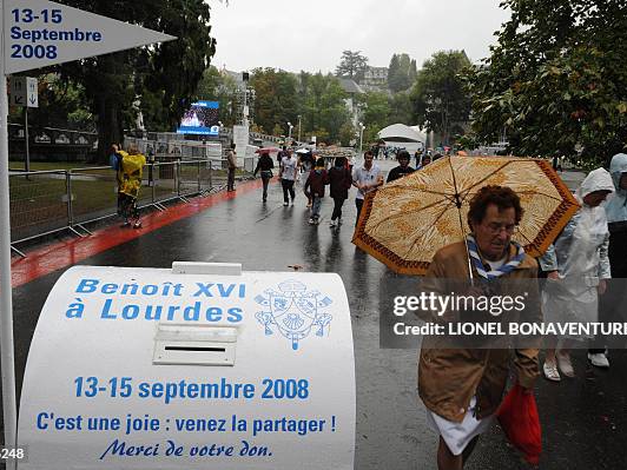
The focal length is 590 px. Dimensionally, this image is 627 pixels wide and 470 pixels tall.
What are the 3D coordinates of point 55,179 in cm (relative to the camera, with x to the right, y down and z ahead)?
(-510, -110, 1180)

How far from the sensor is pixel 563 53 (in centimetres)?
997

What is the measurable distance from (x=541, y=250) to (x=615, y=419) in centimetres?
163

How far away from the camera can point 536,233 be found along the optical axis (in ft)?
14.0

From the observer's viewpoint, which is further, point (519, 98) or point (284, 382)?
point (519, 98)

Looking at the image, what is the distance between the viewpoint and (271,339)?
2745 mm

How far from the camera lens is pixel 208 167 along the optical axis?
21.8 metres

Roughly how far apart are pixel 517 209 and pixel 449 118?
7992cm

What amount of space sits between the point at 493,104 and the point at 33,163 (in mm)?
31558

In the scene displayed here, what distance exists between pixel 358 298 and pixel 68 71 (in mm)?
18090

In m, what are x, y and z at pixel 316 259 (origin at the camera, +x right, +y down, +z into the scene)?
(0.05, 0.44, 10.55)

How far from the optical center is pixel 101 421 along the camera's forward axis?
103 inches

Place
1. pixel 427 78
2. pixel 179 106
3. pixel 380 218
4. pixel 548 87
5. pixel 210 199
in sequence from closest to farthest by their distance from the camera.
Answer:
pixel 380 218, pixel 548 87, pixel 210 199, pixel 179 106, pixel 427 78

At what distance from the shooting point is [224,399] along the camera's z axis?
2636 millimetres

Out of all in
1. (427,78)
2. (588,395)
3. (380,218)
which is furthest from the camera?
(427,78)

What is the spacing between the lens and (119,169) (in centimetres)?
1299

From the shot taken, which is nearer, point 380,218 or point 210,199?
point 380,218

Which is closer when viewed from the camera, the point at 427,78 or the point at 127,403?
the point at 127,403

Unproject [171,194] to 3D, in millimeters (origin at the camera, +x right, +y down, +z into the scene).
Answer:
(-4301, -1213, 18024)

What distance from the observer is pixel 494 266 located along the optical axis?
3.09 metres

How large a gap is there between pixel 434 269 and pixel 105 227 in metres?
11.3

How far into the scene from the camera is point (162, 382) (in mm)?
2626

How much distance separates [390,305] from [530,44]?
6647 millimetres
